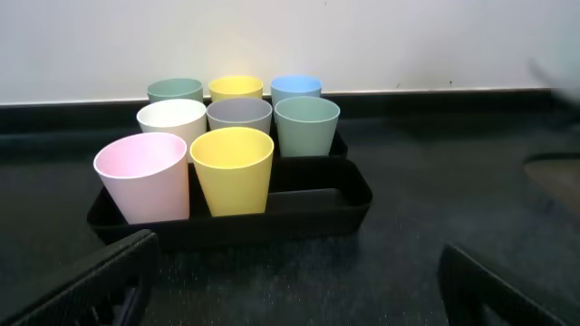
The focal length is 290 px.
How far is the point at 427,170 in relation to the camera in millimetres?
431

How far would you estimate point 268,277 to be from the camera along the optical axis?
10.39 inches

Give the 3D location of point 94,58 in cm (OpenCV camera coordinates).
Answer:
(-30.0, -16.8, 46.2)

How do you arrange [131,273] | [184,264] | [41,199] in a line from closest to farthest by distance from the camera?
[131,273] < [184,264] < [41,199]

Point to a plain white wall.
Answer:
(408, 36)

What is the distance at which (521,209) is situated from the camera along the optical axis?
13.92 inches

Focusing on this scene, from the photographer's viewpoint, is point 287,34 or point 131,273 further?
point 287,34

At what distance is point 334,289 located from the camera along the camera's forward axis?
255mm

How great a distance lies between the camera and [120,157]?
0.295 m

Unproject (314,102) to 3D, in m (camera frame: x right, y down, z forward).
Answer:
(0.044, -0.085, 0.408)

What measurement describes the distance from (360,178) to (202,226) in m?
0.177

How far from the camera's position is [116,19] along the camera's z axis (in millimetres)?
441

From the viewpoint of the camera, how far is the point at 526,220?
0.337 meters

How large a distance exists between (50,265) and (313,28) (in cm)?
46.5

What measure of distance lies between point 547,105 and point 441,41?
0.995 ft

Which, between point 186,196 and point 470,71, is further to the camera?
point 470,71

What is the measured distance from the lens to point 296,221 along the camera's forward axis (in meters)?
0.287

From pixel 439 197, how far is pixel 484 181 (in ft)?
0.303
